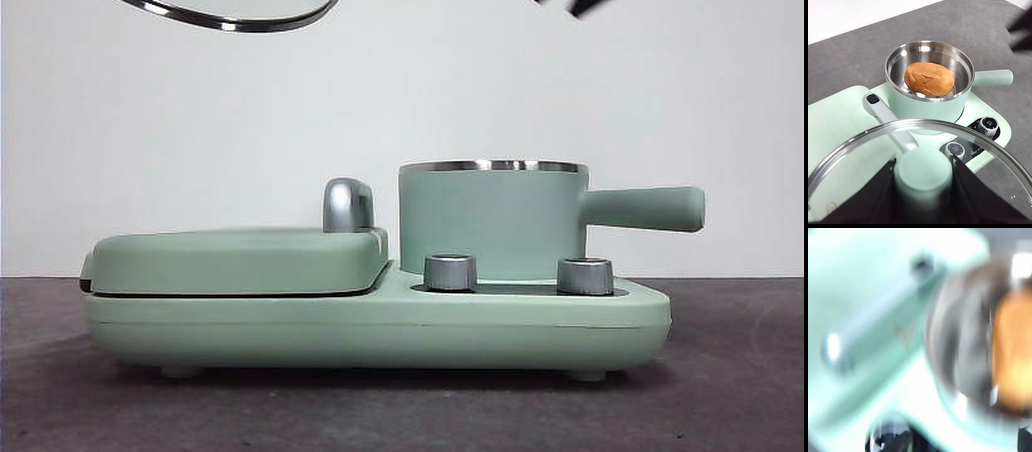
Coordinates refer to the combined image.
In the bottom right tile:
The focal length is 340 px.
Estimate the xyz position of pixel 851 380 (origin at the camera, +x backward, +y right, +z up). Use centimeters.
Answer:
(-30.1, -5.8, -3.4)

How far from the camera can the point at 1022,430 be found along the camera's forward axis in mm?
116

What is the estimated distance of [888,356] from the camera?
1.026 ft

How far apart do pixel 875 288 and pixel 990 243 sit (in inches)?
8.13

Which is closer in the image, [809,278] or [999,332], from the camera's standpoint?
[999,332]

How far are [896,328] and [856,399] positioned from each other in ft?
0.233

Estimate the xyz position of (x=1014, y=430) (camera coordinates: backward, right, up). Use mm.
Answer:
(-210, 59, -57)

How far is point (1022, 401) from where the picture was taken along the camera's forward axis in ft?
0.802

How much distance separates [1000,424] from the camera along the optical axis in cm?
21.3

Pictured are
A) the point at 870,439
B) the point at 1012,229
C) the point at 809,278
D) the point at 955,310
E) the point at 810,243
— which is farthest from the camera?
the point at 1012,229

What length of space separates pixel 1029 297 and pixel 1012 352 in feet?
0.184

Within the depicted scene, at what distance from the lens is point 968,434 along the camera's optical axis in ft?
0.931

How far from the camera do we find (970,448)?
293 mm

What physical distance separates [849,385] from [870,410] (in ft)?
0.116

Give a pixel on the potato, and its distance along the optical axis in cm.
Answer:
(1024,347), 24.3 cm

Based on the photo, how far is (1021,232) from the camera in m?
0.474

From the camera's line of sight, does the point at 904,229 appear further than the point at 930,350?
Yes

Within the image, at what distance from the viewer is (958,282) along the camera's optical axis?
0.277m
